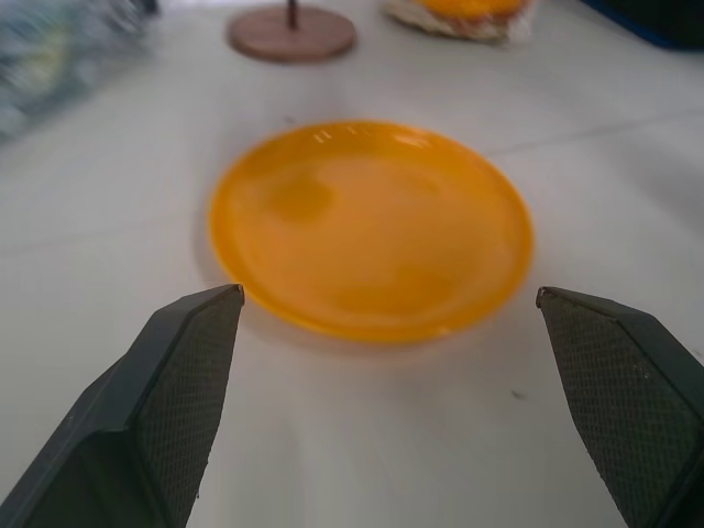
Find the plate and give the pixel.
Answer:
[371,226]

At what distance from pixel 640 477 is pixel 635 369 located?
0.017 m

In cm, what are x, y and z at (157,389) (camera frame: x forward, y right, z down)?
(6.2, -2.8, 1.8)

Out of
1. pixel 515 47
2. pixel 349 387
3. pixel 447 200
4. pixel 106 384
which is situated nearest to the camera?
pixel 106 384

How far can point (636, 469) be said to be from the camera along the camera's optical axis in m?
0.068

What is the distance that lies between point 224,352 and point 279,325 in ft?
0.482

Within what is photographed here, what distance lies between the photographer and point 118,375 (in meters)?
0.063

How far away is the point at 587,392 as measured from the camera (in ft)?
0.270

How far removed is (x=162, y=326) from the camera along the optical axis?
73 mm

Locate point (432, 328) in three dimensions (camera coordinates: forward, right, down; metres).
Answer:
(0.217, 0.040, 0.031)

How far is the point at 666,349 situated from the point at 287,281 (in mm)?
201

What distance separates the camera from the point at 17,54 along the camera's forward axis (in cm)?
35.6

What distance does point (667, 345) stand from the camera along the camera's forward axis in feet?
0.226

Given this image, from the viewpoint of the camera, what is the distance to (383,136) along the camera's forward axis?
1.115ft

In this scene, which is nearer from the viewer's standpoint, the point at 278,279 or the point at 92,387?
the point at 92,387

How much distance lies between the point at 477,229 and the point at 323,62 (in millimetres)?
292

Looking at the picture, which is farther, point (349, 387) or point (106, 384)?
point (349, 387)

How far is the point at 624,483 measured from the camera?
7.1cm
